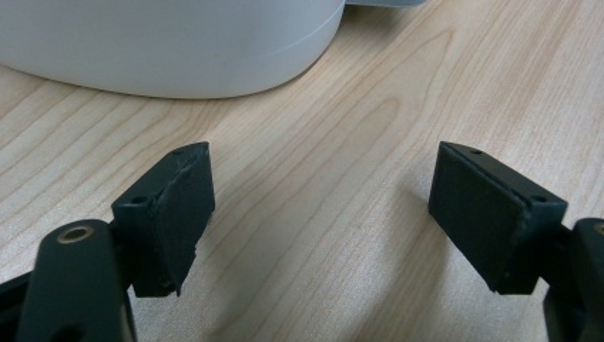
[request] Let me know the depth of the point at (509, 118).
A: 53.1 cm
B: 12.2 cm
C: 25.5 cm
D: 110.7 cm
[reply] B
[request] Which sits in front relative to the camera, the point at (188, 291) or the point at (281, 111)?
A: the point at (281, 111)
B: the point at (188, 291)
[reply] B
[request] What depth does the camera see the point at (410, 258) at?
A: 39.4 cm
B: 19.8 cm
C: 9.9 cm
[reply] C
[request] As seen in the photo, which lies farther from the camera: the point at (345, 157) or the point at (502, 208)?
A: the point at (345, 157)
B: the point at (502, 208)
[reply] A
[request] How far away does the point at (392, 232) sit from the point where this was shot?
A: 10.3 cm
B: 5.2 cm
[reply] A
